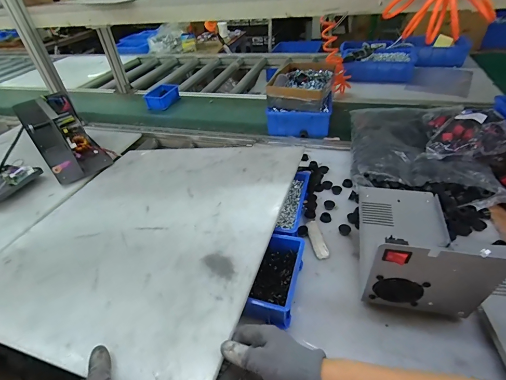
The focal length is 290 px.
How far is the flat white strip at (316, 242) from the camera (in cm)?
61.1
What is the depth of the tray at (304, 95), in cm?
95.1
